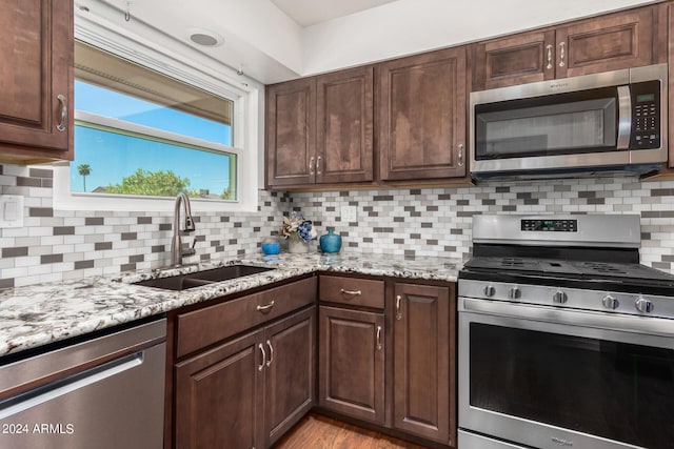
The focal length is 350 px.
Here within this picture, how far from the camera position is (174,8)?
5.47ft

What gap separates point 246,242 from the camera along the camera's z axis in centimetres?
248

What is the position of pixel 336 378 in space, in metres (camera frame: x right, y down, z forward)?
(0.00, 0.87, 2.00)

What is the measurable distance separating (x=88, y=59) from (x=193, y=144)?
0.66m

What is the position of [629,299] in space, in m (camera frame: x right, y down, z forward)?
(1.15, 0.29, 1.39)

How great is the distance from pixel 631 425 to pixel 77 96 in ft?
9.08

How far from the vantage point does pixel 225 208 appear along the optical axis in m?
2.42

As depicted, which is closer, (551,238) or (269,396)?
(269,396)

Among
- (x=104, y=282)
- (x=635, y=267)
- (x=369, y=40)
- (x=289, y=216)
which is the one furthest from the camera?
(x=289, y=216)

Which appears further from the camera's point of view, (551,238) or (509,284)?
(551,238)

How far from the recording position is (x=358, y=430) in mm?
1980

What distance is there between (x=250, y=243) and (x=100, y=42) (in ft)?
4.58

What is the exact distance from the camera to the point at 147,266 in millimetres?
1826

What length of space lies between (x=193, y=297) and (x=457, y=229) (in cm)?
171

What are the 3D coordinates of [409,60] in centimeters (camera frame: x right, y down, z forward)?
(44, -100, 214)

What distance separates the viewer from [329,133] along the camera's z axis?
2.39m

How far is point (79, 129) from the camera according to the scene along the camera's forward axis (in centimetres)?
164

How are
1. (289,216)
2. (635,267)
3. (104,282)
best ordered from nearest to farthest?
(104,282) < (635,267) < (289,216)

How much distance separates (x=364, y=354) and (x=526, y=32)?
6.31ft

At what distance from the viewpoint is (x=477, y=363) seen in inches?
64.7

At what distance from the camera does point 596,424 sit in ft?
4.79

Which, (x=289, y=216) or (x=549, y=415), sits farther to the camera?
(x=289, y=216)

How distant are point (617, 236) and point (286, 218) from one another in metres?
2.03
